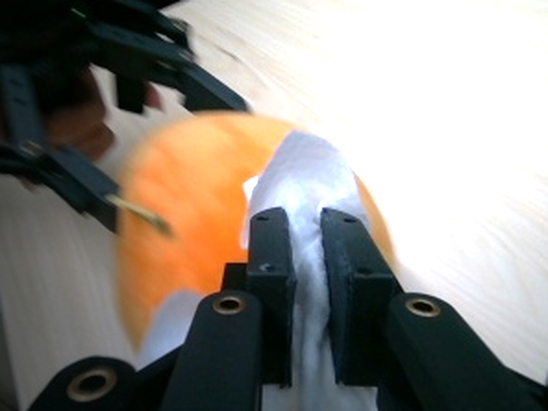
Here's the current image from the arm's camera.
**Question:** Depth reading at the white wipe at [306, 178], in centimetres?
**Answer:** 12.2 cm.

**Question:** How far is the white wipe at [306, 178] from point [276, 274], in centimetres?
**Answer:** 5.4 cm.

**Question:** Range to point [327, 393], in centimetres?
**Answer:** 8.0 cm.

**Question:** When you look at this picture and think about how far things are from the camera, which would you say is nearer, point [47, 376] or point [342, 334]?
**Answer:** Point [342, 334].

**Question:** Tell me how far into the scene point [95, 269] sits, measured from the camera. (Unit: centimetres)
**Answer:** 25.2 cm.

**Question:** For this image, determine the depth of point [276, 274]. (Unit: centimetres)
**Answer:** 7.3 cm.

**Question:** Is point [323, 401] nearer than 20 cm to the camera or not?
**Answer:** Yep.

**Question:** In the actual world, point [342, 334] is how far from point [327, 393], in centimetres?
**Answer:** 1.4 cm.

